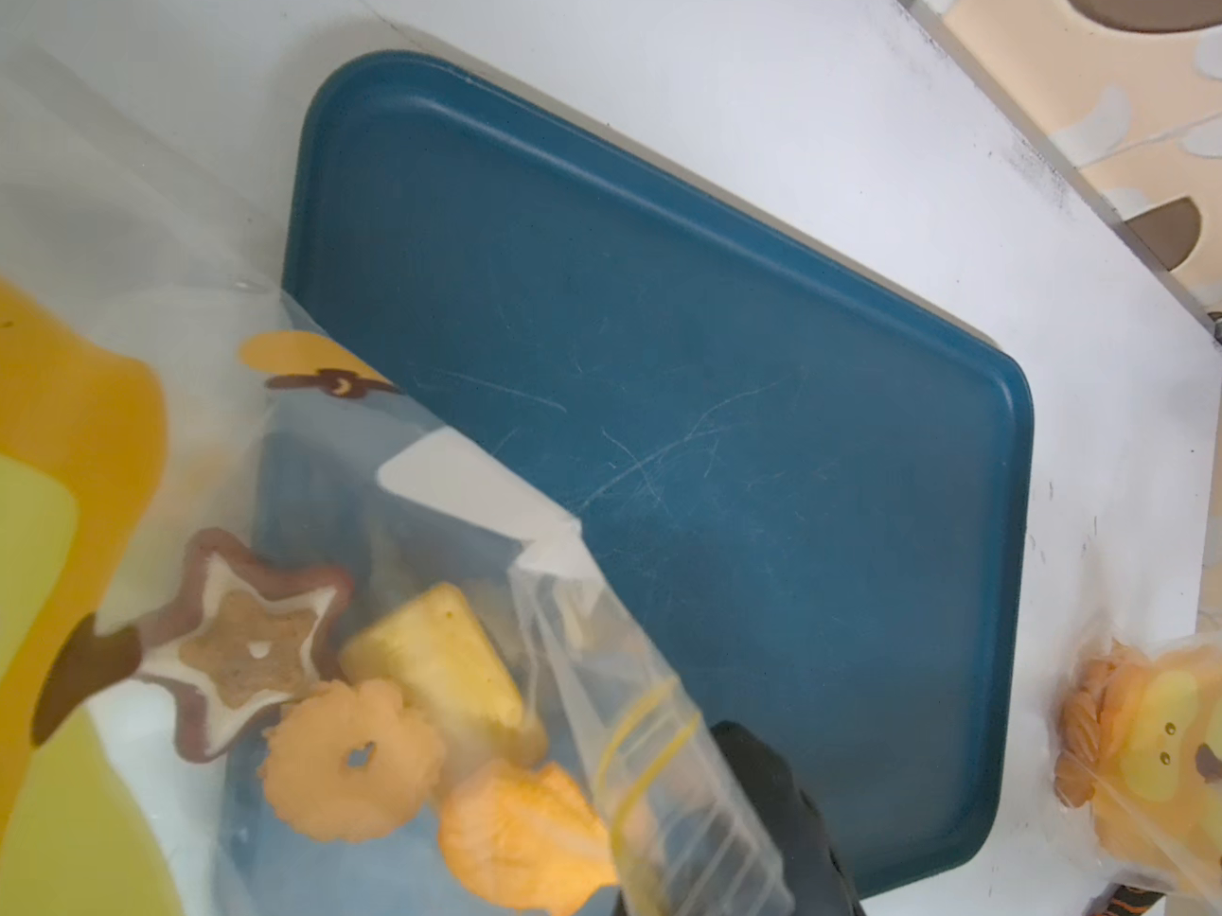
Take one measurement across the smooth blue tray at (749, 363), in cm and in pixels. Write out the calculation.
Real size ≈ 40.4 cm
Edges: (386, 51), (1009, 702)
Apparent size = √((1009 - 386)² + (702 - 51)²) = 901 px
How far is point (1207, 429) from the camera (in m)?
0.571
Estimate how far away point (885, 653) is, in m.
0.316
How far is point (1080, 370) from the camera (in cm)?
43.2
